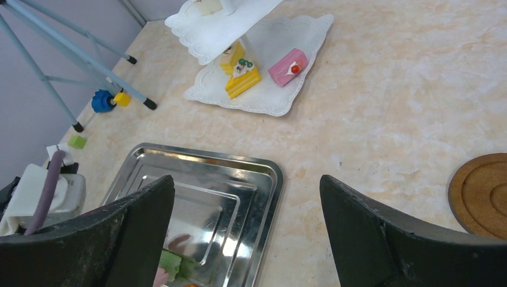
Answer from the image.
### Which way do you tap the green block at 76,143, right or left in this view, to open the gap between it and the pink pastry?
A. right
B. left
B

### To hold on to the green block at 76,143 for as long as possible while panning, which way should the camera go, right or left?
A. right
B. left
B

